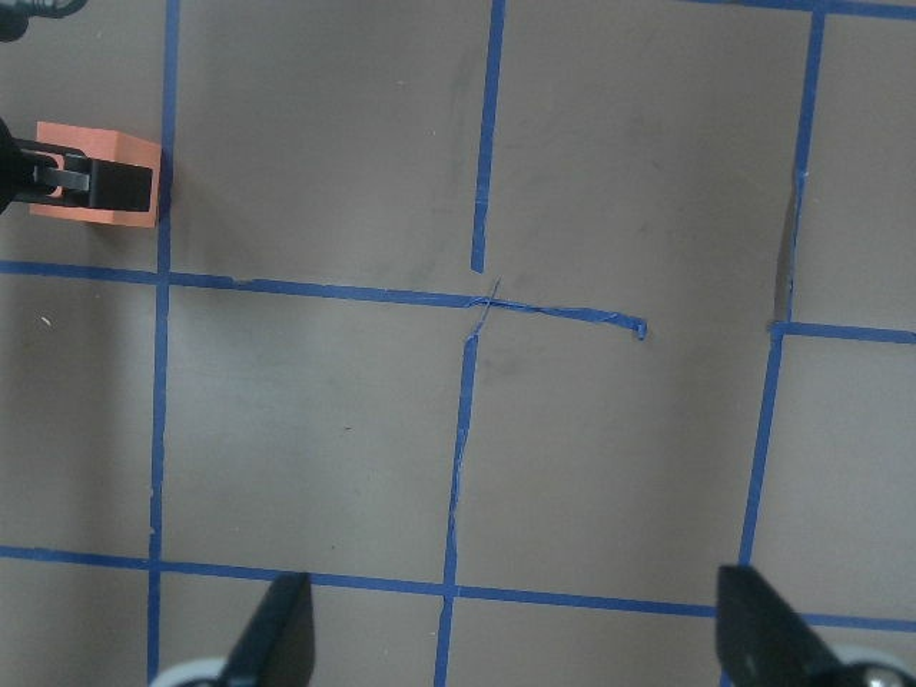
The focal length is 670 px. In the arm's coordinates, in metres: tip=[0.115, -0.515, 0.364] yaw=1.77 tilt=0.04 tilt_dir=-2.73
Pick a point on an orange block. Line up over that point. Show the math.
Orange block: pixel (103, 143)
Spot straight below the gripper: (485, 390)
Gap right in the picture ≈ -0.255 m
Gap up in the picture ≈ 0.182 m
Picture right, in the arm's axes = (cos(yaw), sin(yaw)) = (cos(1.77), sin(1.77)) = (-0.198, 0.980)
Picture up, in the arm's axes = (-sin(yaw), cos(yaw)) = (-0.980, -0.198)
Move = gap right × picture right + gap up × picture up = -0.255 × (-0.198, 0.980) + 0.182 × (-0.980, -0.198) = (-0.128, -0.286) m
New position = tip + move = (0.115, -0.515) + (-0.128, -0.286) = (-0.013, -0.801) m
Distance to move = √((-0.128)² + (-0.286)²) = 0.313 m
Lined up before the move (within 0.02 m)? 0.313 ≥ 0.02, so no
